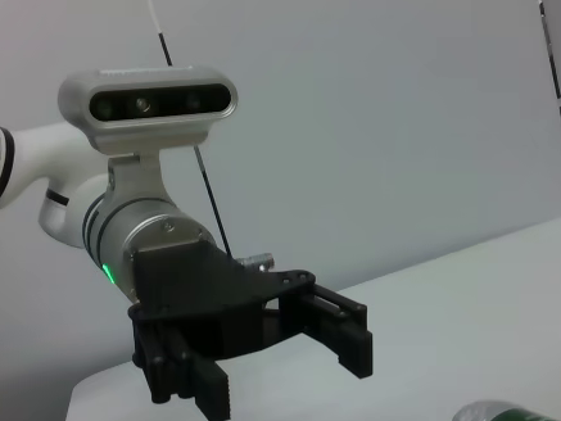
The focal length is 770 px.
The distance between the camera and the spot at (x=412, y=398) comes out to 560 millimeters.
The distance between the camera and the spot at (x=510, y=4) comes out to 830 millimeters.
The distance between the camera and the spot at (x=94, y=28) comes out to 790 millimeters.
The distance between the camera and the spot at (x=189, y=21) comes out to 799 millimeters.
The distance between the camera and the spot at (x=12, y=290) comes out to 811 millimeters.
